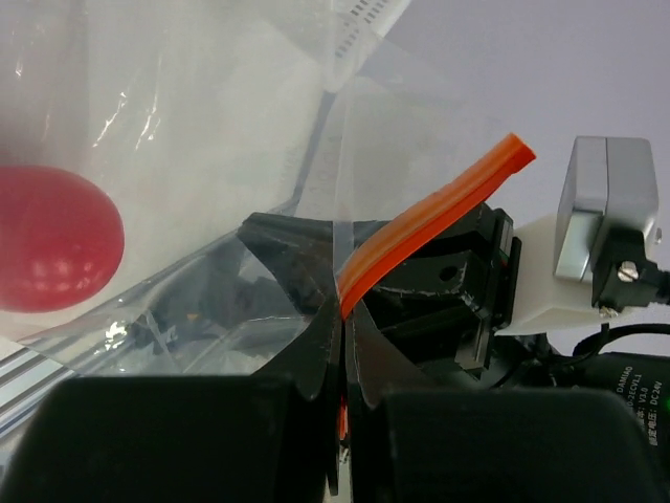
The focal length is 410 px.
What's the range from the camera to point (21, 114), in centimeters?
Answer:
about 22 cm
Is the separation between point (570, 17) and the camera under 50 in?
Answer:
yep
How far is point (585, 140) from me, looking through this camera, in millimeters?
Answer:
about 146 mm
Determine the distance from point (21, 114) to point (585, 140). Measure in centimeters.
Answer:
about 28 cm
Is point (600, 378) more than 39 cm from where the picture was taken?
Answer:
nope
